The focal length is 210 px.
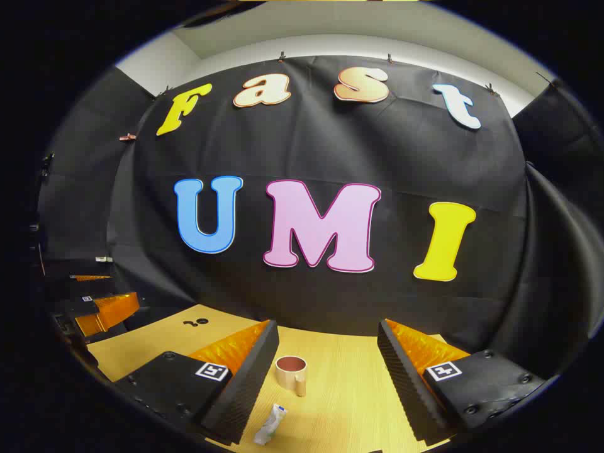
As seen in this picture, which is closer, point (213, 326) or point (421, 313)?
point (421, 313)

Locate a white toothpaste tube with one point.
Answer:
(270,425)

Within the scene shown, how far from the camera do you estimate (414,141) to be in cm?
51.3

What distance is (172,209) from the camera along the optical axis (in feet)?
2.357

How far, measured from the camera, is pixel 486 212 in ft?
1.515

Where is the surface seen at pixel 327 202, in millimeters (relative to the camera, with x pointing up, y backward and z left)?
(80, -595, -75)

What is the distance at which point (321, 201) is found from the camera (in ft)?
1.966

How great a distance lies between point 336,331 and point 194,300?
27.80 inches

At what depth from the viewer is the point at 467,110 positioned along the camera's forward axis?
1.416 feet

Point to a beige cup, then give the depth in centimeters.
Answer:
(292, 372), 33.1 centimeters

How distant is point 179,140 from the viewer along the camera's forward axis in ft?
2.227

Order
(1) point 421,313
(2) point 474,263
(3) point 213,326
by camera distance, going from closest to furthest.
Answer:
(2) point 474,263 → (1) point 421,313 → (3) point 213,326

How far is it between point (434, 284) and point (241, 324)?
0.757 metres

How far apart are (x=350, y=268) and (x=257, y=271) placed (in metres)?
0.324

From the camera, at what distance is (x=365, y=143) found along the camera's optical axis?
560 millimetres

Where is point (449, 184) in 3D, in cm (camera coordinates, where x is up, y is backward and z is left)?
(15.5, -49.6, -45.5)

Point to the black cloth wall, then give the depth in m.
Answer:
[326, 157], 0.584 m

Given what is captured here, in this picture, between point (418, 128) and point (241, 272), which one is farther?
point (241, 272)

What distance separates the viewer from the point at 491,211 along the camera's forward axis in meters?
0.454

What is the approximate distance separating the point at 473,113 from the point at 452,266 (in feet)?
2.188
